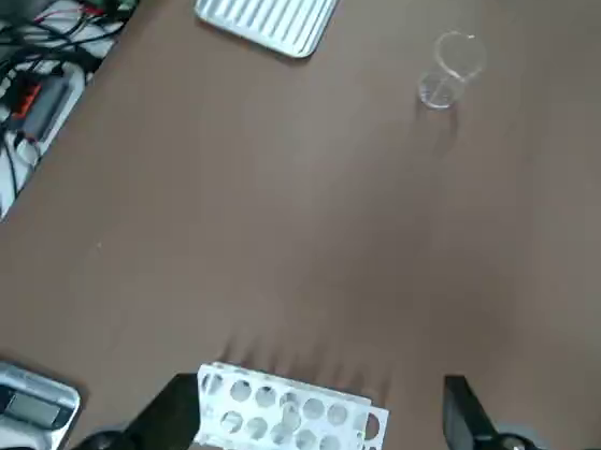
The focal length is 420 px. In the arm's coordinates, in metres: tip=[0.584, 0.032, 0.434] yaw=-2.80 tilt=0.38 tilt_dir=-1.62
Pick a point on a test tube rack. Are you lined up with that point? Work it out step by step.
Test tube rack: at (287, 417)
Spot straight below the gripper: (297, 352)
Gap right in the image ≈ -0.012 m
Gap up in the image ≈ -0.070 m
Image right, in the arm's axes = (cos(yaw), sin(yaw)) = (cos(-2.80), sin(-2.80)) = (-0.942, -0.335)
Image up, in the arm's axes = (-sin(yaw), cos(yaw)) = (0.335, -0.942)
Move = gap right × image right + gap up × image up = -0.012 × (-0.942, -0.335) + (-0.070) × (0.335, -0.942) = (-0.012, 0.070) m
Target = tip + move = (0.584, 0.032) + (-0.012, 0.070) = (0.572, 0.102) m
Distance to move = √((-0.012)² + 0.070²) = 0.071 m
Lined up (within 0.02 m)? 0.071 ≥ 0.02, so no
